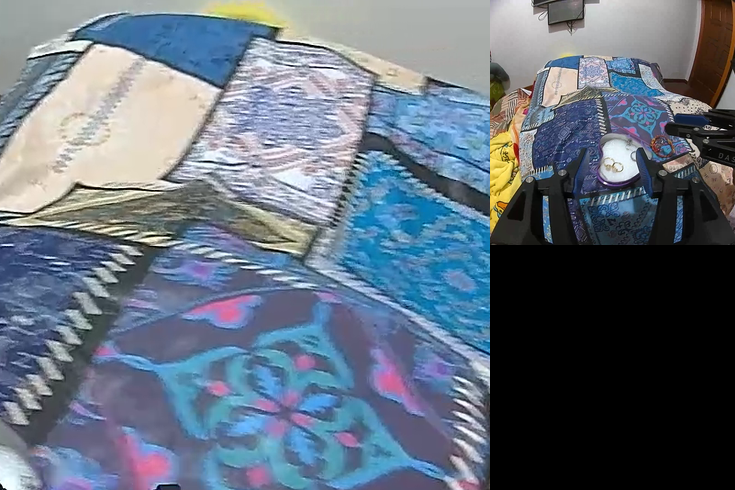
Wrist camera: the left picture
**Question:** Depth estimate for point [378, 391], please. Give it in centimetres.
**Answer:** 26.4 cm

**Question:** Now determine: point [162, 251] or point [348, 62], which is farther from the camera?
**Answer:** point [348, 62]

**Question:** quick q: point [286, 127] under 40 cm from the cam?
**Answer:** no

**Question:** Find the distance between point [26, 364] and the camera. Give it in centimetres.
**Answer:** 25.7 cm

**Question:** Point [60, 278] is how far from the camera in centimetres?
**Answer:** 28.9 cm

